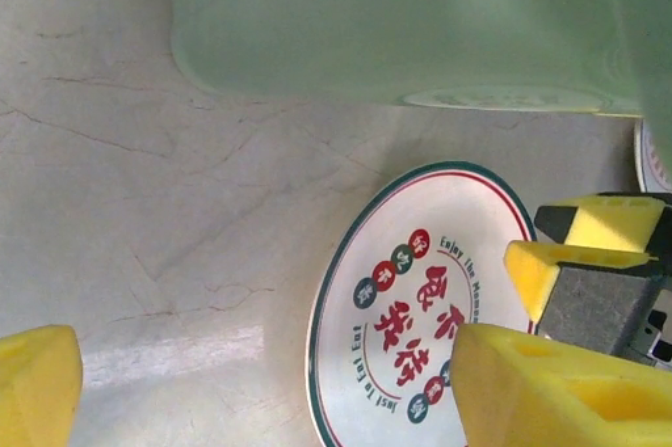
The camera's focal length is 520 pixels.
Prompt: In gripper-forward terms, how far away is the plate near (416, 270) from the tips, in cm? Roughly is fine.
Response: 16 centimeters

Prompt: How far apart sideways are the gripper tips and the plate near (416, 270), and in what direction, in cm? Roughly is fine.
Response: right: 9 centimeters

